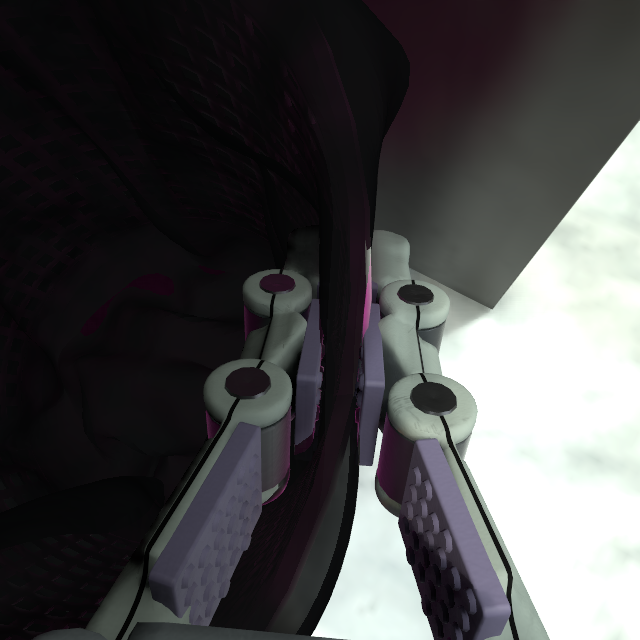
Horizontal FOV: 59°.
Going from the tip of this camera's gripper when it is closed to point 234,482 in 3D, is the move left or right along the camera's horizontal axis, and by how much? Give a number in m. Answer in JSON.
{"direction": "left", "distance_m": 0.018}

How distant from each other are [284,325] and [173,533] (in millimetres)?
49

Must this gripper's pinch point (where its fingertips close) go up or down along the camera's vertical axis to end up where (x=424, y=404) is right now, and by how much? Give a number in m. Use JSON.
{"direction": "down", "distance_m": 0.019}

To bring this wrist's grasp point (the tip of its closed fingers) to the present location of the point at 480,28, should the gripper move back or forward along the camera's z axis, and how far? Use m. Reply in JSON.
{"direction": "forward", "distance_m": 0.036}

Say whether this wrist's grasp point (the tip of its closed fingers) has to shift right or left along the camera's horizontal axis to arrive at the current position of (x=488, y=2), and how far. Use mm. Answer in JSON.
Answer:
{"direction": "right", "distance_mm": 43}

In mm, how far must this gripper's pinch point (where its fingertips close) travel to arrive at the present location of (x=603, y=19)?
102

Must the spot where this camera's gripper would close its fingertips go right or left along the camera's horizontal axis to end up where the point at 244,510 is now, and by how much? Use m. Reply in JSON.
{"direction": "left", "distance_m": 0.018}

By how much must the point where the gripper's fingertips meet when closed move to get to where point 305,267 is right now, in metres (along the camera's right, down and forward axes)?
(-0.009, -0.007, -0.011)

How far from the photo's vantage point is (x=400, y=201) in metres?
0.32

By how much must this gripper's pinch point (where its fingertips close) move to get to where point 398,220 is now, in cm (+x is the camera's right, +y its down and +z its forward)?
(4.2, -5.6, 20.7)

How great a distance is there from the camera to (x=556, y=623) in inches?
13.92

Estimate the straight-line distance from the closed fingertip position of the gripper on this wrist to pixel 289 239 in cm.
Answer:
2.1

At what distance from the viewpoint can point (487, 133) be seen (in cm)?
22.1

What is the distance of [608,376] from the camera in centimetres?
38.4

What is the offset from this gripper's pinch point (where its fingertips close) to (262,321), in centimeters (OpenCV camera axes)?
(-1.8, 0.5, -2.1)

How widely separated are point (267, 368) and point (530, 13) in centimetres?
13.3

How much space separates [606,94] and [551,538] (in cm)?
29.1

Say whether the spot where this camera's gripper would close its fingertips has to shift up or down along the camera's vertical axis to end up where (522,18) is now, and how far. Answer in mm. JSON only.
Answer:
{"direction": "up", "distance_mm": 82}

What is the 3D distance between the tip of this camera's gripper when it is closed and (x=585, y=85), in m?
0.11

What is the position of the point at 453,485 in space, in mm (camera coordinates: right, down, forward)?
(19, 24, 81)
